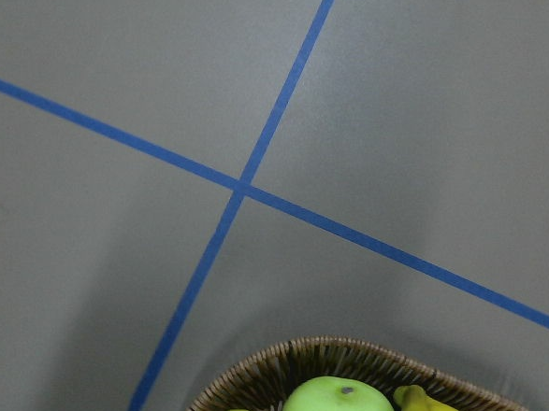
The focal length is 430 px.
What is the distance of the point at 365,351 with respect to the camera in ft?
0.997

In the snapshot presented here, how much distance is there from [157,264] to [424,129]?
258 mm

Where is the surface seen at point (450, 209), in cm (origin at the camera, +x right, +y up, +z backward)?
(15.2, -0.4, -37.4)

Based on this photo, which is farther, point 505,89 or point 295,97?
point 505,89

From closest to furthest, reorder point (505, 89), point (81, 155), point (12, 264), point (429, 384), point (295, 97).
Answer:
point (429, 384)
point (12, 264)
point (81, 155)
point (295, 97)
point (505, 89)

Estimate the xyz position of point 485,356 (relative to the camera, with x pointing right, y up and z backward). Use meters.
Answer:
(0.171, -0.122, -0.351)

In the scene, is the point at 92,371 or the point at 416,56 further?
the point at 416,56

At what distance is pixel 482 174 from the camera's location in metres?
0.384

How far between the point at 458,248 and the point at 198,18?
30.5 centimetres

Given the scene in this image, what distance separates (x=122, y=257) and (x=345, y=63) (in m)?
0.256

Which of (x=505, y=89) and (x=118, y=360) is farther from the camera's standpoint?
(x=505, y=89)

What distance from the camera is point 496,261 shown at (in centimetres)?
36.9

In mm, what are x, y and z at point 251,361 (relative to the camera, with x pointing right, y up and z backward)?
(-16, -104, -289)

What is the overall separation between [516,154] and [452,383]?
216 millimetres

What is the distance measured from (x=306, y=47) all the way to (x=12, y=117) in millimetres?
257

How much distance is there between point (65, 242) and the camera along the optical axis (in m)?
0.334

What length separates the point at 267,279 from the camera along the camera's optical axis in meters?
0.345

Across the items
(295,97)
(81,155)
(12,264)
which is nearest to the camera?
(12,264)

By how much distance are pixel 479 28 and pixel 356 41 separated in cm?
12.6

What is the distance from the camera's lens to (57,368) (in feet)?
1.035

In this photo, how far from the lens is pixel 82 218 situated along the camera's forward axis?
33.9 centimetres

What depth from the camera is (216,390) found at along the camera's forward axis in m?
0.285

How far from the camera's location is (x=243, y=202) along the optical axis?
356mm
